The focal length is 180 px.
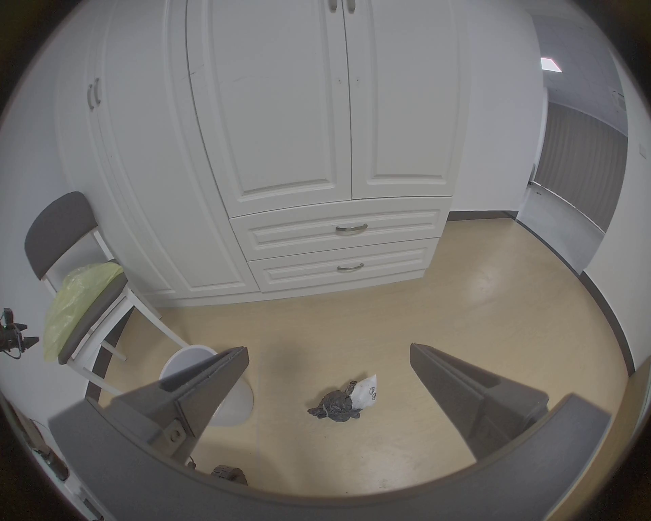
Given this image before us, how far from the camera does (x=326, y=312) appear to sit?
75.0 cm

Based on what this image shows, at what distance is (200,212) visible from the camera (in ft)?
1.582

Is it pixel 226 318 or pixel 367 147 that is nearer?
pixel 367 147

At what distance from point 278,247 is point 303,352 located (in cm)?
40.1

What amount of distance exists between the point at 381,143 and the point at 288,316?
0.729m

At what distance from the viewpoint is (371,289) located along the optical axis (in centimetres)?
82.6

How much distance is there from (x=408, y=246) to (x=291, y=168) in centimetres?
53.7

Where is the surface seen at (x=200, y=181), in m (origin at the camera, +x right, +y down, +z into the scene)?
(-0.366, -0.234, 0.422)

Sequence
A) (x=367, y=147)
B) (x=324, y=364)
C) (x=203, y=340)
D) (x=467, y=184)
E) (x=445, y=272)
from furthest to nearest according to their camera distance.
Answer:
(x=467, y=184), (x=445, y=272), (x=203, y=340), (x=324, y=364), (x=367, y=147)

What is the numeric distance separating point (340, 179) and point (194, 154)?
1.402 feet

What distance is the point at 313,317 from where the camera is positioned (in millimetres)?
733

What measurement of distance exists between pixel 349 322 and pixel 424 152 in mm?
674

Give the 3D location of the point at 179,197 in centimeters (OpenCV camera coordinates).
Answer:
(-45.7, -20.1, 43.6)

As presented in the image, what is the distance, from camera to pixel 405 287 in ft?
2.684

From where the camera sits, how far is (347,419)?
368 mm

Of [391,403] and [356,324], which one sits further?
[356,324]

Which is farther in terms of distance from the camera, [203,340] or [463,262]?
[463,262]

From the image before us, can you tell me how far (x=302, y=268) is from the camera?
0.689 meters

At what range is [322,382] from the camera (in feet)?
1.731

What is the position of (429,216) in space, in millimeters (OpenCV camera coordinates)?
(393, -169, 593)

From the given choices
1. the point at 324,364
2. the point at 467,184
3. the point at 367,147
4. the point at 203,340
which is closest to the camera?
the point at 367,147

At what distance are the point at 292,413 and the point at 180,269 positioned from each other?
0.703 meters

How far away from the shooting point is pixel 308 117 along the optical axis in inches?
14.43
